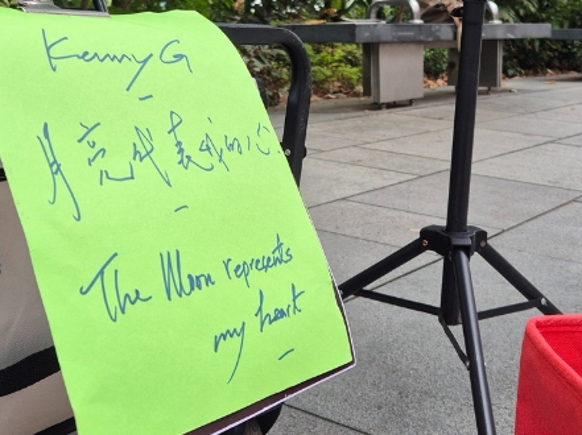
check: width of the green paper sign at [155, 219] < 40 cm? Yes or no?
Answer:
yes
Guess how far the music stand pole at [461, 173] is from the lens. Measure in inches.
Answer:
44.6 in
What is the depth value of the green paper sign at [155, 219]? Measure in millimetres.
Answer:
783 mm
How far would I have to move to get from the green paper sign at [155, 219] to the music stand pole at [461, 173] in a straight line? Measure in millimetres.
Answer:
427 mm
